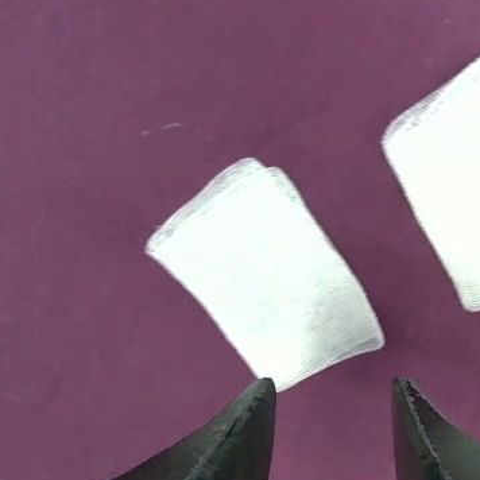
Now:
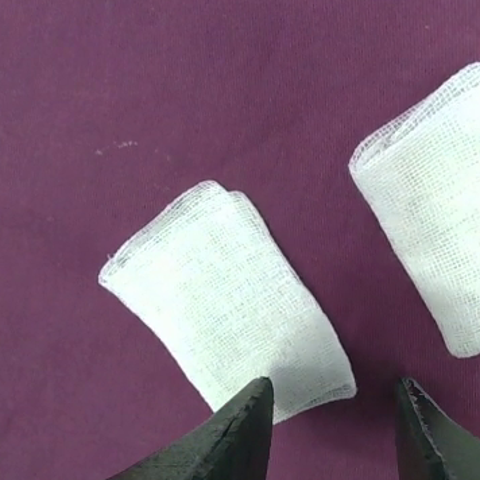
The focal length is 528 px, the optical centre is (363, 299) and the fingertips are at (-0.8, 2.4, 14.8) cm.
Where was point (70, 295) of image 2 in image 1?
[117, 265]
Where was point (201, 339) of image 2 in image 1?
[241, 301]
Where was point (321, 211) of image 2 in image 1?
[352, 183]
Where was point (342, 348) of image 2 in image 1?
[369, 306]
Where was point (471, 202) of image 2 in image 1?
out of view
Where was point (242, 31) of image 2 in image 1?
[279, 23]
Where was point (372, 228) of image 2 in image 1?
[398, 198]
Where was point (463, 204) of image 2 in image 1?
[478, 179]
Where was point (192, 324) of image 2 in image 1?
[232, 288]
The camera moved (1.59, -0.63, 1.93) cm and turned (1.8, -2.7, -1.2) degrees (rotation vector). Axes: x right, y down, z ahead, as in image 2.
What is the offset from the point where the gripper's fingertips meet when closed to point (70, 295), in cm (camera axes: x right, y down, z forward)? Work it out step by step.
In image 1: (117, 265)
Lens distortion: small
Corrected for the turn = (117, 265) rotated by (-1.8, 2.7, 1.2) degrees = (148, 277)
Shift in x = 148 - 70 = 78 px
Pixels from centre = 148 - 363 = -215 px
Depth = (focal length * move right - pixels from centre * move ahead) / shift = (528 * 1.59 - (-215) * 1.93) / 78 = (839.52 - (-414.95)) / 78 = 1254.47 / 78 = 16.1 cm
Right of the camera = (x - centre x) * depth / focal length = (70 - 363) * 16.1 / 528 = -8.9 cm
Down from the camera = (y - centre y) * depth / focal length = (295 - 299) * 16.1 / 528 = -0.1 cm
From the fingertips = (right, down, depth) - fingertips = (-8.9, -0.1, 16.1) - (-0.8, 2.4, 14.8) = (-8.1, -2.5, 1.3) cm
Between the fingers? no
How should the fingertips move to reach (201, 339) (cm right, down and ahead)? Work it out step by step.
In image 1: (241, 301)
Lens distortion: small
Corrected for the turn = (241, 301) rotated by (-1.8, 2.7, 1.2) degrees = (267, 315)
Shift in x = 267 - 201 = 66 px
Pixels from centre = 267 - 363 = -96 px
Depth = (focal length * move right - pixels from centre * move ahead) / shift = (528 * 1.59 - (-96) * 1.93) / 66 = (839.52 - (-185.28)) / 66 = 1024.8 / 66 = 15.5 cm
Right of the camera = (x - centre x) * depth / focal length = (201 - 363) * 15.5 / 528 = -4.8 cm
Down from the camera = (y - centre y) * depth / focal length = (339 - 299) * 15.5 / 528 = 1.2 cm
From the fingertips = (right, down, depth) - fingertips = (-4.8, 1.2, 15.5) - (-0.8, 2.4, 14.8) = (-4.0, -1.2, 0.7) cm
Between the fingers? maybe
